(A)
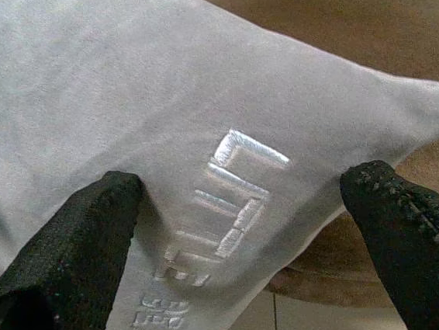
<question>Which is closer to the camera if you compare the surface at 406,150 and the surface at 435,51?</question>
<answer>The surface at 406,150</answer>
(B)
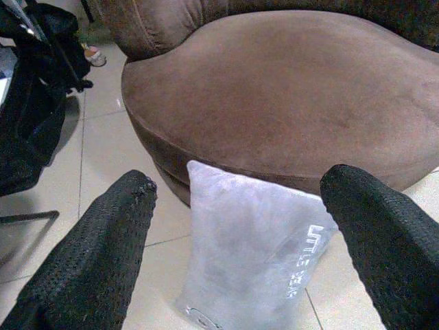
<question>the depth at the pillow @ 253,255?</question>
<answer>46.6cm</answer>
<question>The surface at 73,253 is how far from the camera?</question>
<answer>6.1cm</answer>
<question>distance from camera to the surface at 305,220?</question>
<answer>45.0cm</answer>
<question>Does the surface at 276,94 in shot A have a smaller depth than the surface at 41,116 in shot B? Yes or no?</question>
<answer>Yes</answer>
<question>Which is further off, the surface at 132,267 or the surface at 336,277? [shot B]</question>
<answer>The surface at 336,277</answer>
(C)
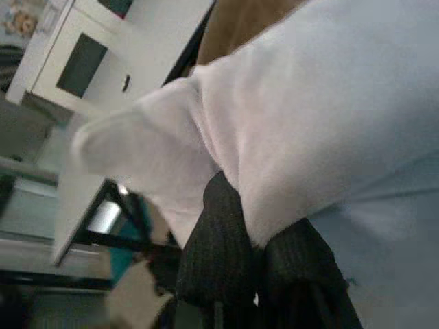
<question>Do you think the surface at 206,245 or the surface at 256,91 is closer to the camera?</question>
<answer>The surface at 206,245</answer>
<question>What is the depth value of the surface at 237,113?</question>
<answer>8.4cm</answer>
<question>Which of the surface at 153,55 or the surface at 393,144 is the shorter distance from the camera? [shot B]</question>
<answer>The surface at 393,144</answer>
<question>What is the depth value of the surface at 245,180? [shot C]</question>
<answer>6.7cm</answer>
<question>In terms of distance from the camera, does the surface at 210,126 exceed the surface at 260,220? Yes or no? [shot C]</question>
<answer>Yes</answer>
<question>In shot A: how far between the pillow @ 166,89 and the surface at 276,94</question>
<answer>3.5cm</answer>
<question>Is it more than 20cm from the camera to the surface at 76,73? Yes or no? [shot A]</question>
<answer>No</answer>
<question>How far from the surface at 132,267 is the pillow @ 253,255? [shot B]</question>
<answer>41.0cm</answer>
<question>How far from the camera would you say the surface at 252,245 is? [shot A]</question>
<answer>11.8cm</answer>
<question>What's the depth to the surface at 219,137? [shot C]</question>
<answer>8.3cm</answer>
